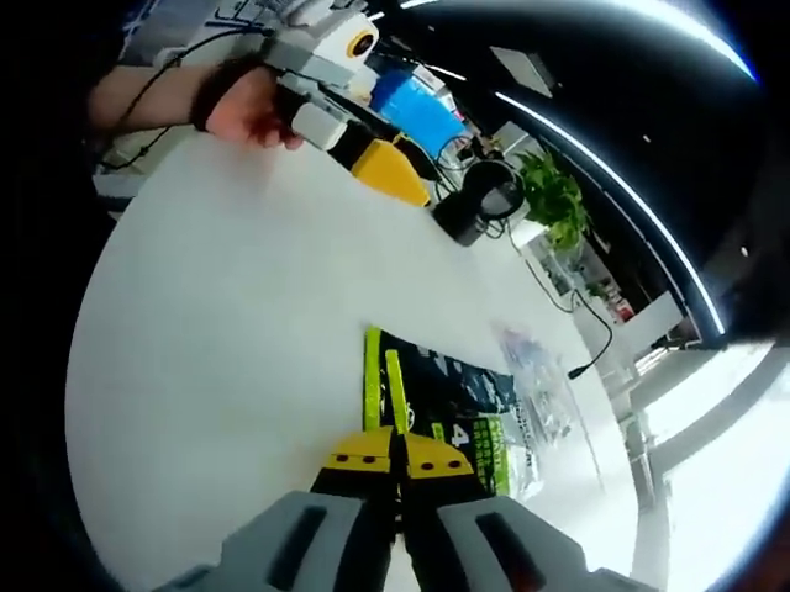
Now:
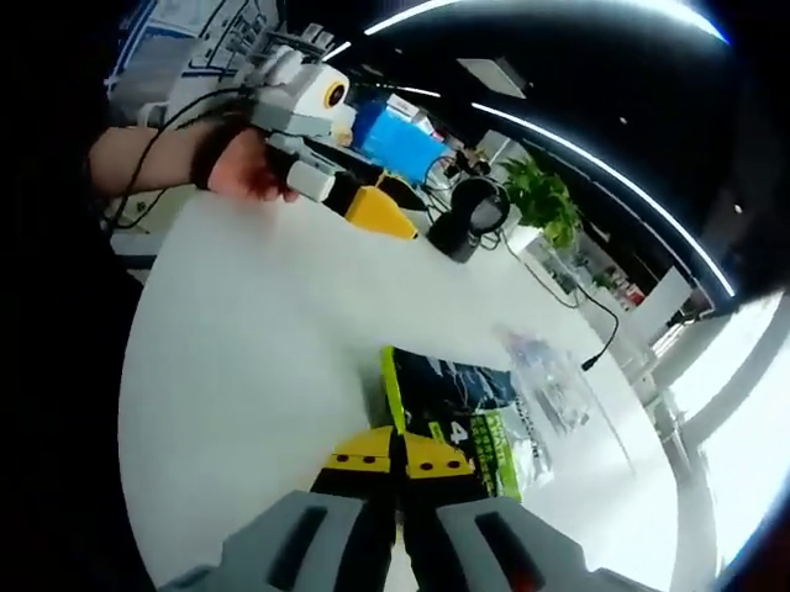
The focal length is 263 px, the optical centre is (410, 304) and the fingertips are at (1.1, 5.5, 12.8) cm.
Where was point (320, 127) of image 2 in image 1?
[338, 76]
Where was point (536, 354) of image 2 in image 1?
[528, 357]
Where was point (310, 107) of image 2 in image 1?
[332, 52]
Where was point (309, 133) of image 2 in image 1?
[325, 80]
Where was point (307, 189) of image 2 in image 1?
[314, 135]
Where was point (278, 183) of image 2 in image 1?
[282, 127]
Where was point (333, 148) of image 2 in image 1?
[349, 101]
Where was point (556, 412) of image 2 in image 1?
[539, 420]
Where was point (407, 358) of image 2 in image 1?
[400, 346]
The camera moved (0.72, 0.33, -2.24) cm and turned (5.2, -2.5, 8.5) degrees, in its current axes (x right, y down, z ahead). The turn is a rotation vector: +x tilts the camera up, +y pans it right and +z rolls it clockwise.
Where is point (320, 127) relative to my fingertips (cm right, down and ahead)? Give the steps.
Same point in image 1: (338, 76)
Lens distortion: too large to triangulate
Depth by eye ≈ 18.4 cm
Right of the camera ≈ -8.1 cm
Down from the camera ≈ -15.8 cm
Offset = (right, down, depth) - fingertips = (-8.1, -15.8, 18.4) - (1.1, 5.5, 12.8) = (-9.2, -21.3, 5.6) cm
Would the fingertips close on that exact spot? no
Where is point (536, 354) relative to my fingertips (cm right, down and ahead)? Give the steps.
Same point in image 1: (528, 357)
Lens distortion: small
Without the rotation = (528, 357) rotated by (-5.2, 2.5, -8.5) degrees = (553, 364)
Parallax in x = 553 - 536 = 17 px
Pixels from centre = 553 - 410 = 143 px
Depth = (focal length * move right - pixels from centre * move ahead) / parallax = (263 * 0.72 - 143 * (-2.24)) / 17 = (189.36 - (-320.32)) / 17 = 509.68 / 17 = 30.0 cm
Right of the camera ≈ 15.9 cm
Down from the camera ≈ 6.3 cm
Offset = (right, down, depth) - fingertips = (15.9, 6.3, 30.0) - (1.1, 5.5, 12.8) = (14.8, 0.8, 17.2) cm
Would the fingertips close on that exact spot? no
